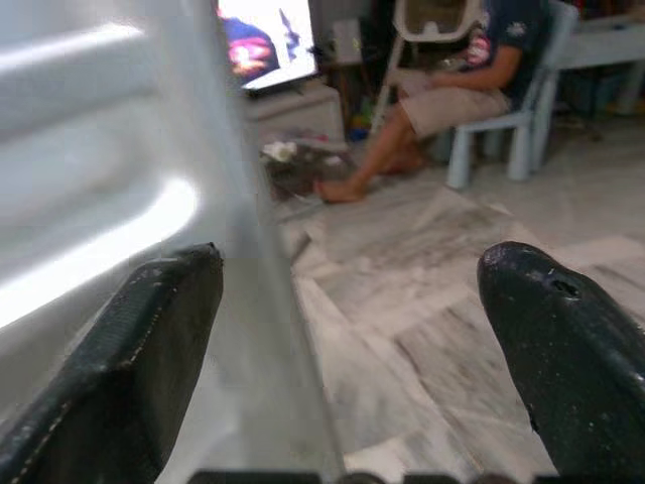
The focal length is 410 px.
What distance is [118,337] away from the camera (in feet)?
0.202

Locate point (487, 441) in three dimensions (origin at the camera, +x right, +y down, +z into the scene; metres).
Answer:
(0.344, 0.423, 0.864)

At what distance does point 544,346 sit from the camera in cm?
7.6

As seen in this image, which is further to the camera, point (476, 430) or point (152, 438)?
point (476, 430)

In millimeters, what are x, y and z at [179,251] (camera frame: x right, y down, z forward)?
(-32, 2, 92)

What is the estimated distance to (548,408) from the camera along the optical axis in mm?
75

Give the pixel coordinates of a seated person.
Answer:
[458,87]

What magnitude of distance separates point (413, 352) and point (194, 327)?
104.2cm

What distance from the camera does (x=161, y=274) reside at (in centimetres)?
7.5

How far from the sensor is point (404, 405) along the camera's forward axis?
3.103 ft

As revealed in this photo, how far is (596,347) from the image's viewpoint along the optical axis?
63 mm

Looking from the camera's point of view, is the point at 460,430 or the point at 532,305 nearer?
the point at 532,305

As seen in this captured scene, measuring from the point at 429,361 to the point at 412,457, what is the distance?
243 millimetres

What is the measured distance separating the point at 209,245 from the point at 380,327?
3.530ft

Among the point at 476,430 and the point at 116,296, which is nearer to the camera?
the point at 116,296

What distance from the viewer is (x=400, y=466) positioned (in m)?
0.846

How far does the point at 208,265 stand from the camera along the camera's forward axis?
9.2 cm

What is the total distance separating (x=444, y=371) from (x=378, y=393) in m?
0.174

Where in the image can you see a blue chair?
(523, 121)
